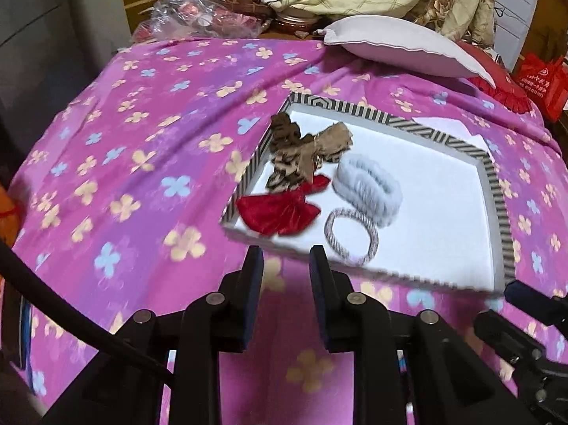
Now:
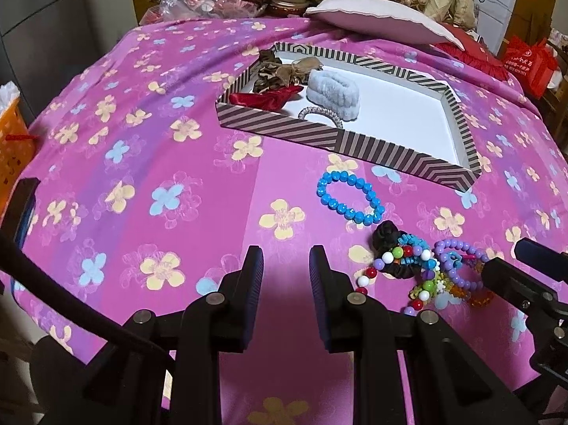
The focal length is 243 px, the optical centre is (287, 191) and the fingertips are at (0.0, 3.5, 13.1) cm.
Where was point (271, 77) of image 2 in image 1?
[290, 172]
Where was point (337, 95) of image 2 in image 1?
[376, 204]
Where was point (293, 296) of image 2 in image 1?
out of view
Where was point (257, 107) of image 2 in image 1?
[274, 231]
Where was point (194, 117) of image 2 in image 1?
[194, 223]
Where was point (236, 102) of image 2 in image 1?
[246, 214]
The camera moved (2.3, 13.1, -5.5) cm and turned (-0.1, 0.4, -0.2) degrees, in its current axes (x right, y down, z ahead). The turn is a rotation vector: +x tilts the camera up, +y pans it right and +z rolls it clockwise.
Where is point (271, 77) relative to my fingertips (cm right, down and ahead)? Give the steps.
Match in image 1: (290, 172)
Lens distortion: too large to triangulate
Depth: about 29.5 cm
Right of the camera: about -2.2 cm
Down from the camera: about -15.1 cm
Offset = (right, down, depth) - fingertips = (-2.2, -15.1, 29.5) - (0.0, 3.5, 13.1) = (-2.2, -18.6, 16.4) cm
Between the fingers? no
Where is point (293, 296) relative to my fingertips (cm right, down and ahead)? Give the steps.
Match in image 1: out of view, so can't triangulate
Depth: about 18.1 cm
Right of the camera: about 0.5 cm
Down from the camera: about 8.4 cm
Offset = (right, down, depth) - fingertips = (0.5, 8.4, 18.1) - (0.0, 3.5, 13.1) = (0.5, 4.9, 5.0) cm
Between the fingers? no
